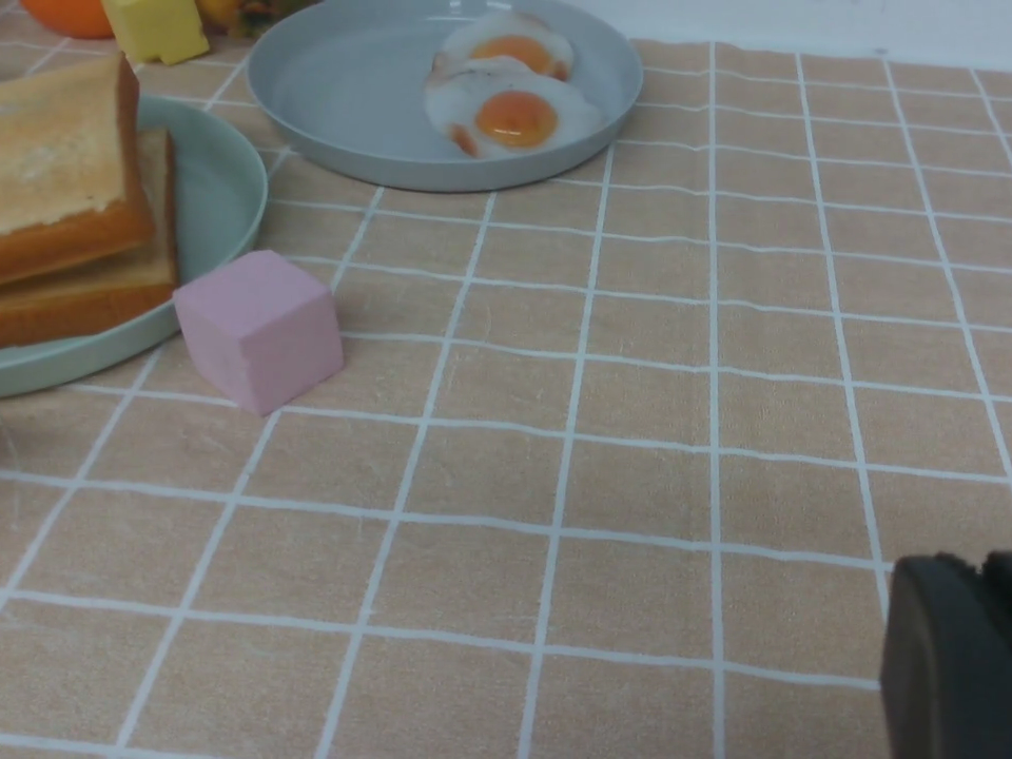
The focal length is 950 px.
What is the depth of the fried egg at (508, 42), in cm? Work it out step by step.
Real span ≈ 6.8 cm
Edges: (446, 38), (572, 48)
Span in the image = √((572 − 446)² + (48 − 38)²) = 126 px
Depth = focal length × real span ÷ span in the image = 950 × 6.8 ÷ 126 = 51.3 cm
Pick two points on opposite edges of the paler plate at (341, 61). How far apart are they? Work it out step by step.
Real span ≈ 17.9 cm
Edges: (253, 95), (638, 95)
Span in the image = 638 − 253 = 385 px
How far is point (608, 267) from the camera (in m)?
0.384
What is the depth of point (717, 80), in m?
0.507
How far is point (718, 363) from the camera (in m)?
0.345
